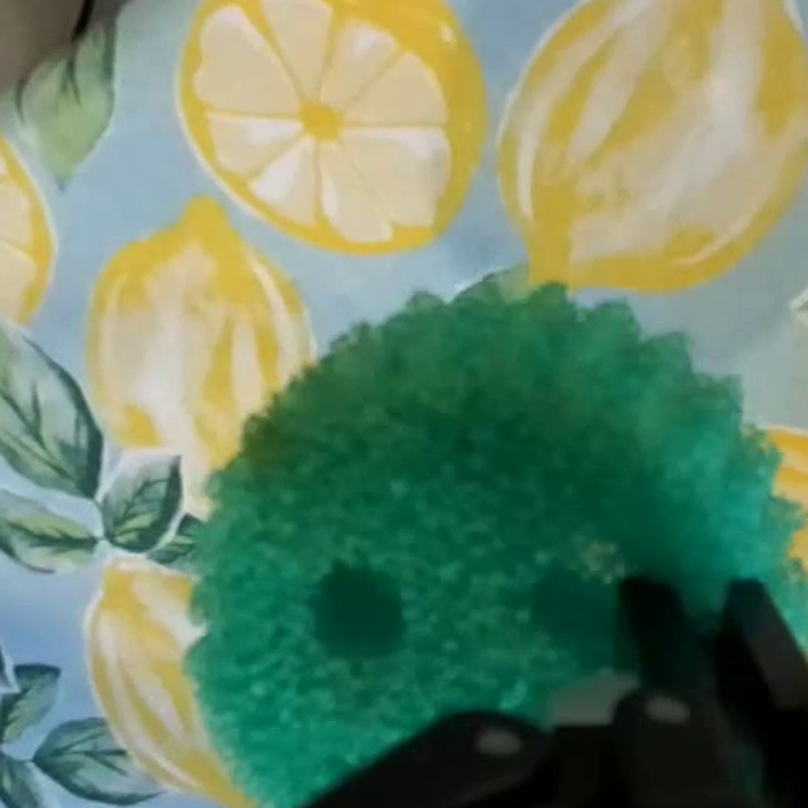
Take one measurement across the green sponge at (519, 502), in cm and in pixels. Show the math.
True size ≈ 8.6 cm
Opposite edges: (194, 605), (755, 428)
Size in pixels = √((755 − 194)² + (605 − 428)²) = 588 px
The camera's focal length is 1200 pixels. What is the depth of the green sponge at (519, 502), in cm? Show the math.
Distance from the camera = focal length × true size ÷ size in pixels = 1200 × 8.6 ÷ 588 = 17.6 cm
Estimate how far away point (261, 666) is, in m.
0.180
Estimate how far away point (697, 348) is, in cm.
31.2
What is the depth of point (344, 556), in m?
0.169
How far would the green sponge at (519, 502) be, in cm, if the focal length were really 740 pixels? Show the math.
Distance from the camera = focal length × true size ÷ size in pixels = 740 × 8.6 ÷ 588 = 10.8 cm
